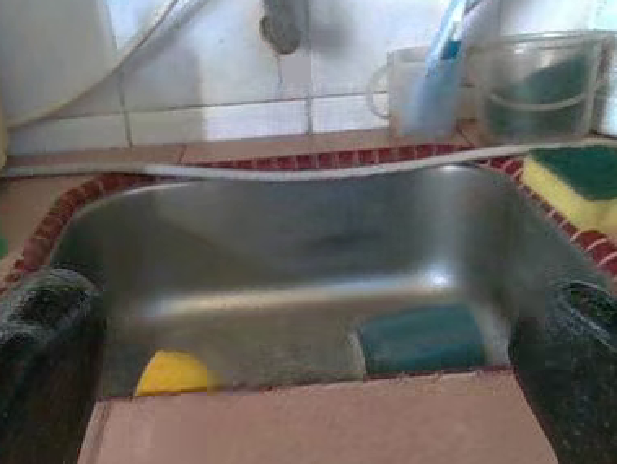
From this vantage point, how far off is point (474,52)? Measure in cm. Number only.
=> 61.2
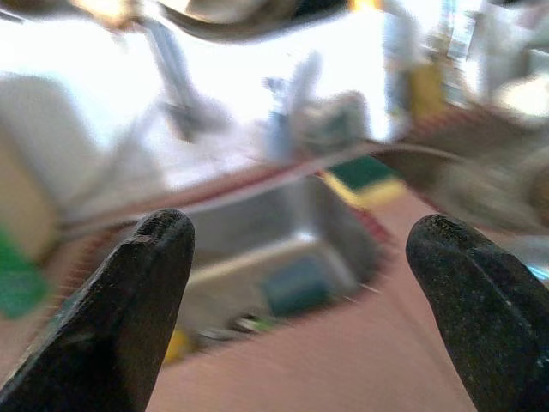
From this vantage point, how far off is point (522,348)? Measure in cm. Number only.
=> 6.0
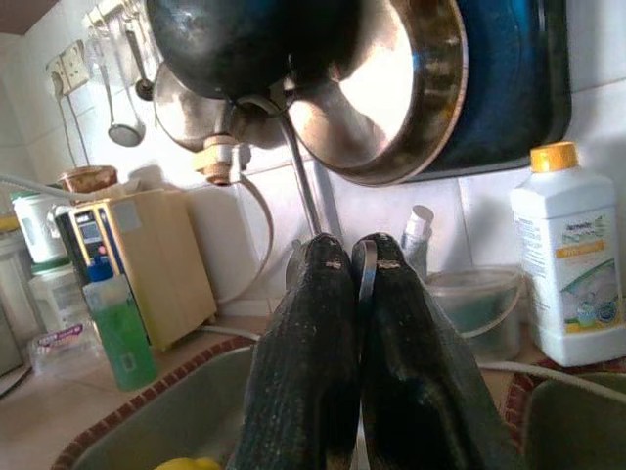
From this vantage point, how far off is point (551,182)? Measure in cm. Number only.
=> 37.3
